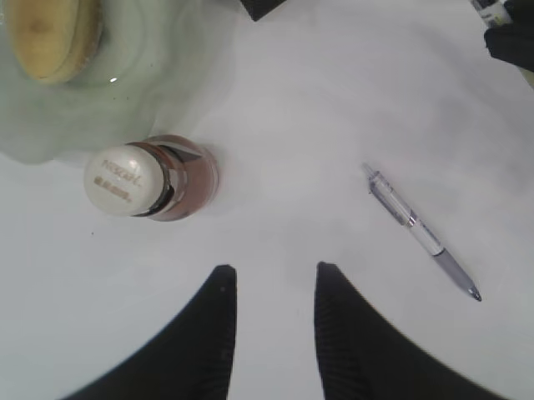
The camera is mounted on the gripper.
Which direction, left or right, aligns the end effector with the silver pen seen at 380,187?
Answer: Right, judging by the image.
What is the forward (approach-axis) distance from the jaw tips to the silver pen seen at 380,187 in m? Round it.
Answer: About 0.22 metres, forward only.
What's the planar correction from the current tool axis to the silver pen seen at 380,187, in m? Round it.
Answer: Move the gripper 0.09 metres to the right and 0.05 metres down.
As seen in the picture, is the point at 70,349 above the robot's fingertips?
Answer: No.
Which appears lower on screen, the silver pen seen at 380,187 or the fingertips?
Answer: The fingertips are lower in the picture.
